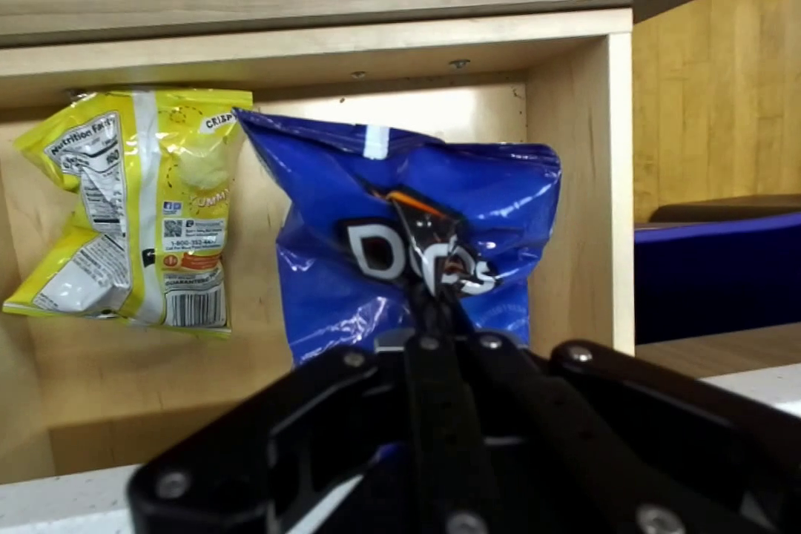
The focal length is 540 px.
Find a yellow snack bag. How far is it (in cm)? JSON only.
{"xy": [133, 149], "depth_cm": 28.8}
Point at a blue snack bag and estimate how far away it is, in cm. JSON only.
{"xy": [367, 176], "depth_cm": 15.9}
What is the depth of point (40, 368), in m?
0.35
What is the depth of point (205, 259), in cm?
31.7
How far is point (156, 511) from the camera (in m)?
0.08
